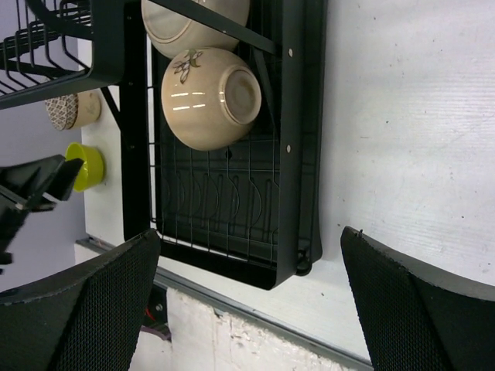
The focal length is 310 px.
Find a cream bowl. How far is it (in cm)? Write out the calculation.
Location: (210, 89)
Opposite edges: (206, 48), (216, 149)
Span in pixels = sqrt((216 - 206)^2 + (149 - 48)^2) = 101 px
Real span ≈ 10.3 cm
Distance = focal length * real span / span in pixels = 310 * 10.3 / 101 = 31.6 cm
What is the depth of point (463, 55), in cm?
28.7
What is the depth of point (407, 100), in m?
0.321
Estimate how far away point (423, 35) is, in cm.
30.5
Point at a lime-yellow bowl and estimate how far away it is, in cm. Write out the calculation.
Location: (91, 173)
Opposite edges: (80, 144), (91, 186)
Span in pixels = sqrt((91 - 80)^2 + (186 - 144)^2) = 43 px
Real span ≈ 9.8 cm
Distance = focal length * real span / span in pixels = 310 * 9.8 / 43 = 70.7 cm
